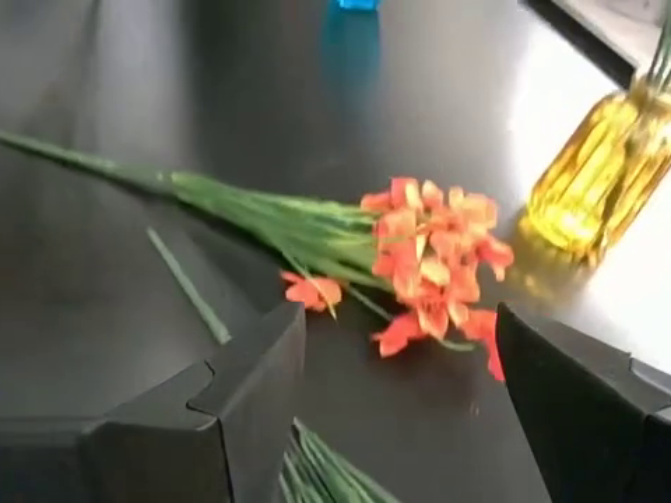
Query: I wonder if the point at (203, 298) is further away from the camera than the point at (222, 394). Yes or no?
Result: Yes.
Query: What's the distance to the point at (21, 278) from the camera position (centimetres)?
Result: 24.7 cm.
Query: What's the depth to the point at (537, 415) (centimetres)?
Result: 8.4 cm.
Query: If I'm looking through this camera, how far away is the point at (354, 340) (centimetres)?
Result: 24.0 cm.
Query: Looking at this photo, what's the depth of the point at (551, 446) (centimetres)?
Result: 7.9 cm.
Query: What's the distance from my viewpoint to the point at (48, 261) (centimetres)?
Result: 25.5 cm.
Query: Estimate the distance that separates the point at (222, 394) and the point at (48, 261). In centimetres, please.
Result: 23.6 cm.
